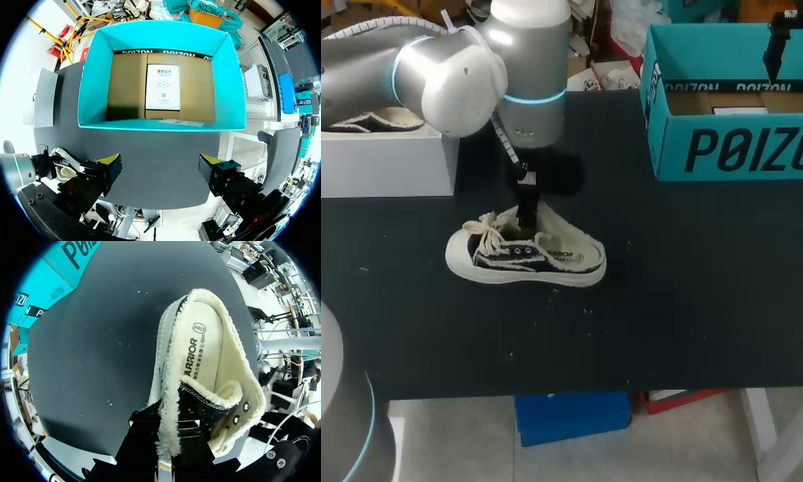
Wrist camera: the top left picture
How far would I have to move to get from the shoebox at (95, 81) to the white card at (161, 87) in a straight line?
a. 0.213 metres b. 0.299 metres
a
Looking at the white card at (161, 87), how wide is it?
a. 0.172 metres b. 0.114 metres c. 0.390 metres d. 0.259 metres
b
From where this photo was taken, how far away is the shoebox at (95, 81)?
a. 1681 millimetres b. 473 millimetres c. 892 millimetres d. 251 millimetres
d
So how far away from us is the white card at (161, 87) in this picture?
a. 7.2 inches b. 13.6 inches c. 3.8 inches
b
